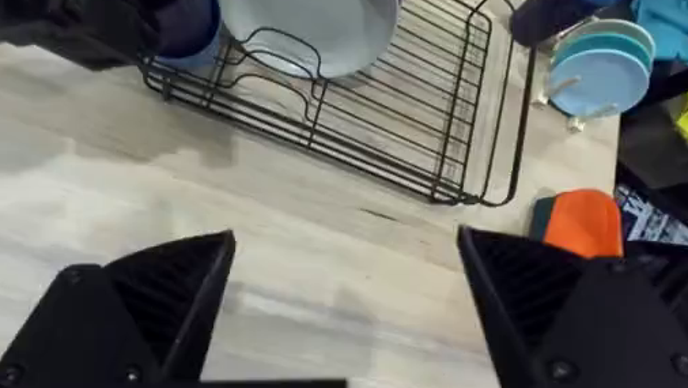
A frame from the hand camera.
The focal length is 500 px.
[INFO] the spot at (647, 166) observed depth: 195.9 centimetres.
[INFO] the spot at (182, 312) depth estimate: 13.8 centimetres.
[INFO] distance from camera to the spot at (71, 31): 24.5 centimetres.
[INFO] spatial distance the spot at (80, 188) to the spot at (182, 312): 36.9 centimetres.
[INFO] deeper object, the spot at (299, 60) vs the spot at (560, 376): The spot at (299, 60).
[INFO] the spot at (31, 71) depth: 45.2 centimetres.
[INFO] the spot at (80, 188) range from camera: 44.9 centimetres.
